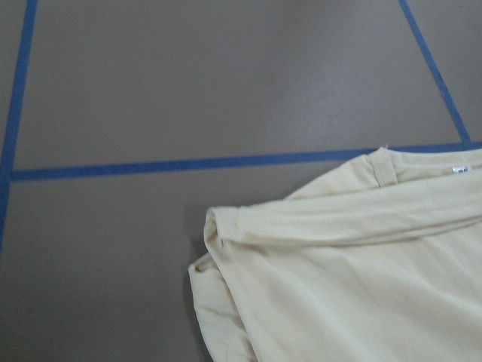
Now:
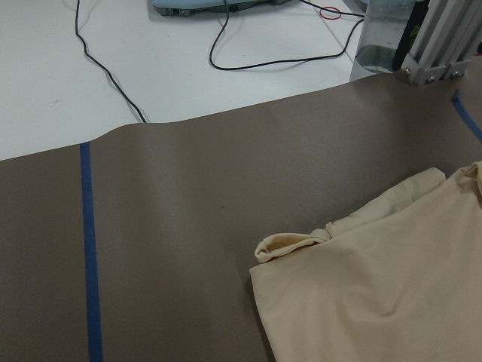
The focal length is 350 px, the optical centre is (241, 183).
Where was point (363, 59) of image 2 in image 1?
out of view
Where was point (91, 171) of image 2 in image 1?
out of view
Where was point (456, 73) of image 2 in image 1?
out of view
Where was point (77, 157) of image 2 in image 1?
out of view
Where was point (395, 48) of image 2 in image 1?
out of view
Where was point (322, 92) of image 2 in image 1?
out of view
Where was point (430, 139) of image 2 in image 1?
out of view
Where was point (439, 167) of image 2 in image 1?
out of view
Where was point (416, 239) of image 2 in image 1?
out of view
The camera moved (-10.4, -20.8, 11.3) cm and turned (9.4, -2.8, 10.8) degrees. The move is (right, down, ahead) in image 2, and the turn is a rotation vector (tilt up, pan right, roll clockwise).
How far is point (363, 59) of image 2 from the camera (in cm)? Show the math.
Same point in image 1: out of view, so can't triangulate
Depth by eye: about 45.4 cm
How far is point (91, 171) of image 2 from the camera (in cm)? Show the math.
Same point in image 1: out of view, so can't triangulate
Depth by eye: about 34.7 cm
